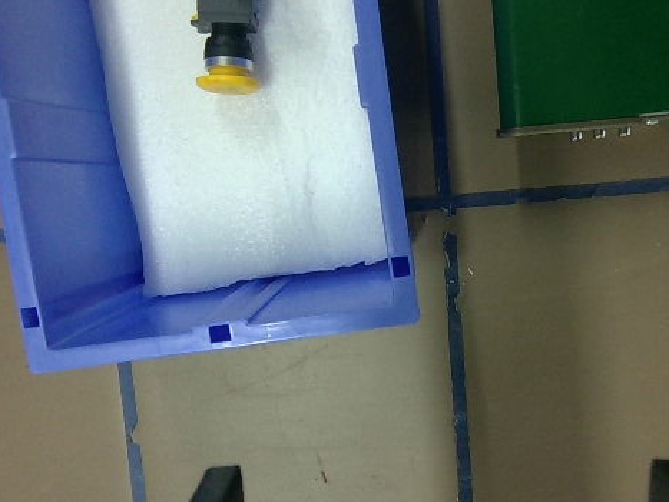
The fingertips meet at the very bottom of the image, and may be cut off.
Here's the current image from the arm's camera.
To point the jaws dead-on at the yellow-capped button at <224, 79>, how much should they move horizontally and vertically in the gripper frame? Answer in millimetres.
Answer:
Left 114 millimetres, up 126 millimetres.
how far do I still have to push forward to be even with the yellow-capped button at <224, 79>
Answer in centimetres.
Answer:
25.6 centimetres.
